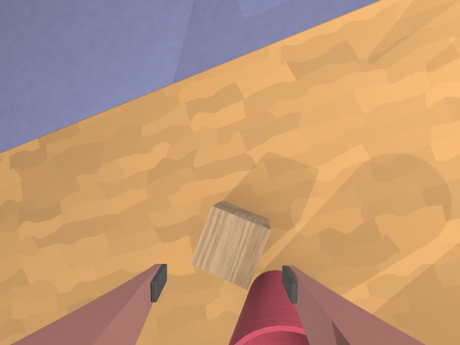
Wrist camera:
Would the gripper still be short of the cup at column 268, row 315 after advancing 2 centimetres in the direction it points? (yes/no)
yes
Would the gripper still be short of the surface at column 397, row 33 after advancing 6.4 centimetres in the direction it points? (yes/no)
yes
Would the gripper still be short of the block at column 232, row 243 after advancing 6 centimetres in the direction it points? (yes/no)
yes
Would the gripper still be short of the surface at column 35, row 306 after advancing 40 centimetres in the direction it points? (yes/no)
no
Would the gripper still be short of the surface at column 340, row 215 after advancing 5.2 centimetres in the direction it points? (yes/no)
yes
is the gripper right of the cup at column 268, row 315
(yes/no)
no
